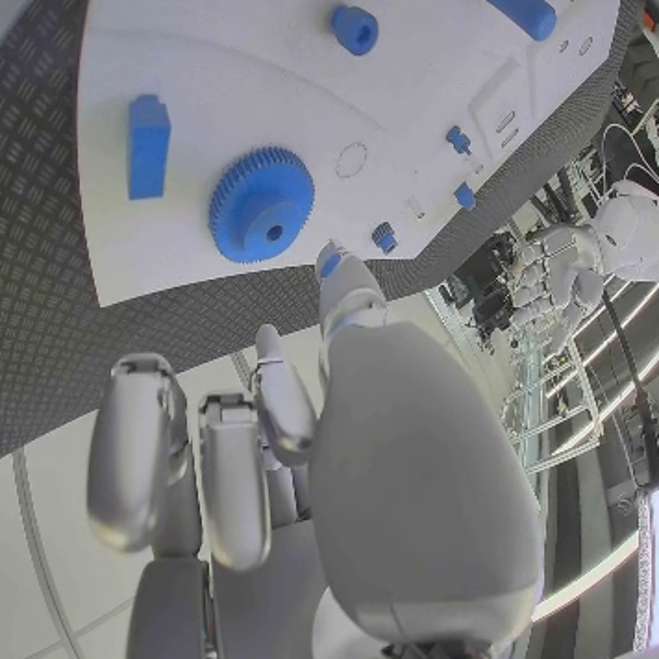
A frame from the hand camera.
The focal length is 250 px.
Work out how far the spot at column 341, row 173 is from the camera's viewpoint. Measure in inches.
6.2 in
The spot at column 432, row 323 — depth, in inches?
51.8 in
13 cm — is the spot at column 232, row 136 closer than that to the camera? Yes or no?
yes
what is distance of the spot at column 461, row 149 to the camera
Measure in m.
0.173 m
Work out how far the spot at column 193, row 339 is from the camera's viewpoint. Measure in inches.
8.0 in
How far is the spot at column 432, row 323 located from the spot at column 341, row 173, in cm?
128.7 cm
